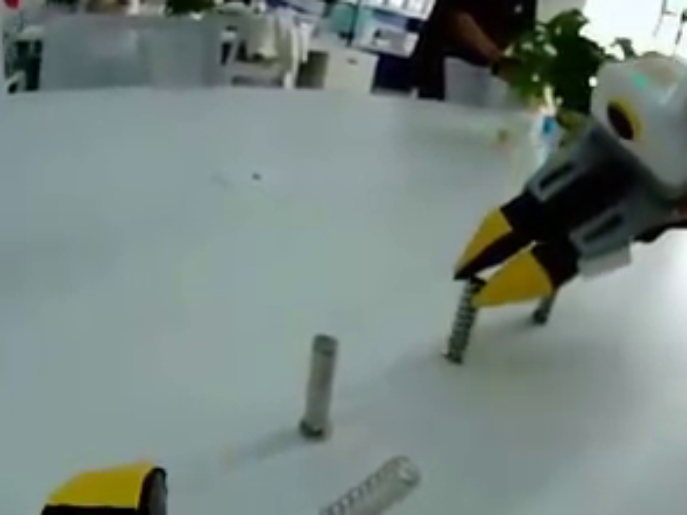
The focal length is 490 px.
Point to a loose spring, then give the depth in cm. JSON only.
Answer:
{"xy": [371, 497], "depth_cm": 20.7}

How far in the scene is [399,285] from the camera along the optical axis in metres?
0.396

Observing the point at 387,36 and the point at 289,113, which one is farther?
the point at 387,36

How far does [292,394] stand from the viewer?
0.873 ft

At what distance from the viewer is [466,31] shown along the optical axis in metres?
1.450

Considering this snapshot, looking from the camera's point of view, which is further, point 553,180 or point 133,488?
point 553,180

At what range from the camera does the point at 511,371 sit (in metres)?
0.307

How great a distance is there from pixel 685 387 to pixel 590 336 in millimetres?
91

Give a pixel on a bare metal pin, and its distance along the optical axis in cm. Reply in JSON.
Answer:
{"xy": [320, 387], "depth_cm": 22.5}

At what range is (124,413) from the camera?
231 mm

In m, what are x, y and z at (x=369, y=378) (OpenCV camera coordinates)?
(0.014, 0.072, 0.288)

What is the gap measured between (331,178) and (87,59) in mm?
721

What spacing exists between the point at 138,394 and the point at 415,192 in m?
0.450

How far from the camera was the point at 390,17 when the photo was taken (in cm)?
462.7

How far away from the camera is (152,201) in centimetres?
46.7

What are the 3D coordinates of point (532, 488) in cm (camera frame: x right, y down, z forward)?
(9.0, 11.9, 21.8)

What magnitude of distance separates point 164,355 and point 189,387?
32 millimetres

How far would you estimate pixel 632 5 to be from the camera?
13.798 ft

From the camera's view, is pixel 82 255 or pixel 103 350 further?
pixel 82 255
